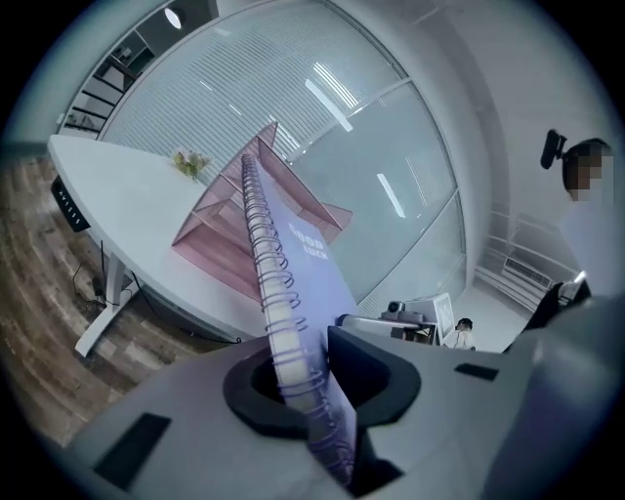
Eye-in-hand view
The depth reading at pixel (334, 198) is 31 inches.
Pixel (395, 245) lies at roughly 41 inches from the camera.
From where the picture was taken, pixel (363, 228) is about 36 inches away.
